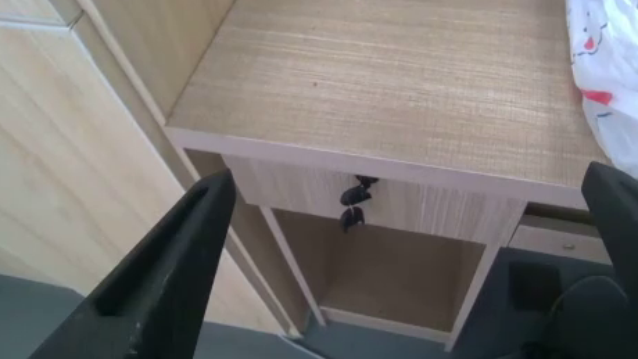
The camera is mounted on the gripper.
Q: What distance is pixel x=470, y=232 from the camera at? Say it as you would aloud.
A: forty-three centimetres
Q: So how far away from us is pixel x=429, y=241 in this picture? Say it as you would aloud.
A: ninety centimetres
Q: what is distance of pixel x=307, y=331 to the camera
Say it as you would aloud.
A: ninety-five centimetres
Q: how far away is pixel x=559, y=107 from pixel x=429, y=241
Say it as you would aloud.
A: fifty-eight centimetres
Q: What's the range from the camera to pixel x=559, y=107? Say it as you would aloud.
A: thirty-five centimetres
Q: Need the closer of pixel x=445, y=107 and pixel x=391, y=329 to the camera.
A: pixel x=445, y=107
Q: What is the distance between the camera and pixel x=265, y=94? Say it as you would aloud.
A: thirty-nine centimetres
